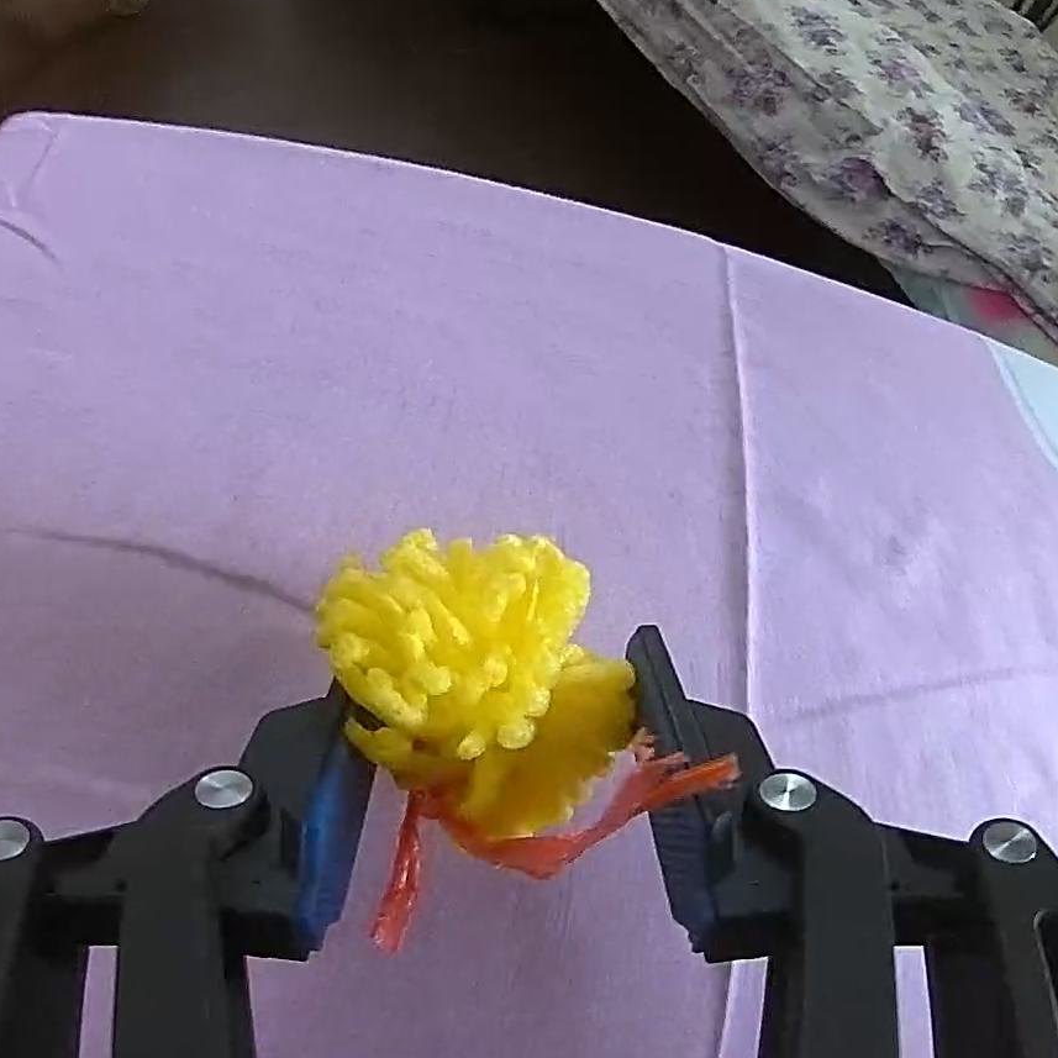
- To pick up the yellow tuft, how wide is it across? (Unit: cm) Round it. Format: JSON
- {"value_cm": 3}
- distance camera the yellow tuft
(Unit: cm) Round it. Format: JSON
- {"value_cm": 9}
